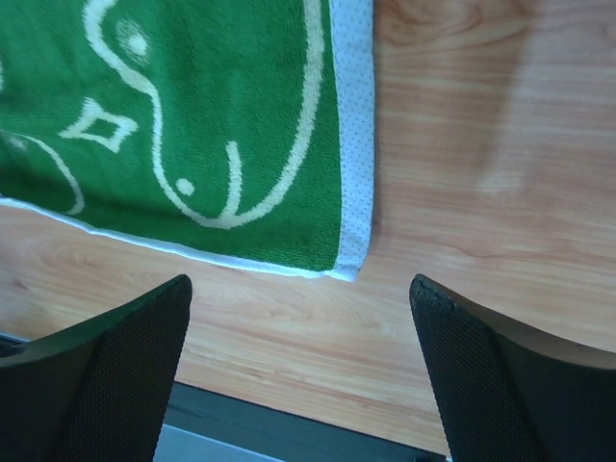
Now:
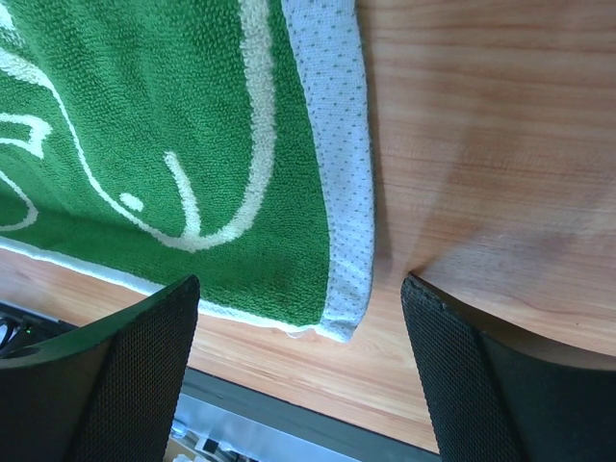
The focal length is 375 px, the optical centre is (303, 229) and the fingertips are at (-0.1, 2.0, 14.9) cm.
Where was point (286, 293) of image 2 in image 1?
[309, 246]
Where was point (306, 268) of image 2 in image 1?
[323, 227]
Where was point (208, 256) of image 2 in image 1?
[242, 230]
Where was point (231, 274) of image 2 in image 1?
[264, 239]
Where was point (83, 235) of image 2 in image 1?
[129, 219]
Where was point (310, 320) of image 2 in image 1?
[327, 265]
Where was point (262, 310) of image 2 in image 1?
[291, 260]
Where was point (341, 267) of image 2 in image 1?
[349, 222]
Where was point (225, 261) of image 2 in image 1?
[257, 232]
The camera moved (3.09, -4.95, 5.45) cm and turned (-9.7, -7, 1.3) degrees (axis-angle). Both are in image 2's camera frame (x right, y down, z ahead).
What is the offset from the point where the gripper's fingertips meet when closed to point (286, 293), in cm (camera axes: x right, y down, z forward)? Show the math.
Same point in image 1: (309, 246)
Lens distortion: small
Without the rotation = (309, 246) rotated by (9.7, 7, -1.3) degrees = (355, 181)
Shift in y = 181 - 293 = -112 px
Pixels from centre = 181 - 229 = -48 px
Depth = (focal length · move down - pixels from centre · move ahead) / shift = (375 · (-4.95) - (-48) · 5.45) / (-112) = (-1856.25 - (-261.6)) / (-112) = -1594.65 / (-112) = 14.2 cm
Right of the camera = (x - centre x) · depth / focal length = (286 - 303) · 14.2 / 375 = -0.6 cm
Down from the camera = (y - centre y) · depth / focal length = (293 - 229) · 14.2 / 375 = 2.4 cm
From the fingertips = (right, down, depth) - fingertips = (-0.6, 2.4, 14.2) - (-0.1, 2.0, 14.9) = (-0.5, 0.4, -0.7) cm
Between the fingers? yes
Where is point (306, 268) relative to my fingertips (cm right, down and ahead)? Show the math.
Same point in image 1: (323, 227)
Lens distortion: small
Without the rotation = (323, 227) rotated by (9.7, 7, -1.3) degrees = (369, 161)
Shift in y = 161 - 268 = -107 px
Pixels from centre = 161 - 229 = -68 px
Depth = (focal length · move down - pixels from centre · move ahead) / shift = (375 · (-4.95) - (-68) · 5.45) / (-107) = (-1856.25 - (-370.6)) / (-107) = -1485.65 / (-107) = 13.9 cm
Right of the camera = (x - centre x) · depth / focal length = (306 - 303) · 13.9 / 375 = 0.1 cm
Down from the camera = (y - centre y) · depth / focal length = (268 - 229) · 13.9 / 375 = 1.4 cm
From the fingertips = (right, down, depth) - fingertips = (0.1, 1.4, 13.9) - (-0.1, 2.0, 14.9) = (0.2, -0.6, -1.0) cm
Between the fingers? maybe
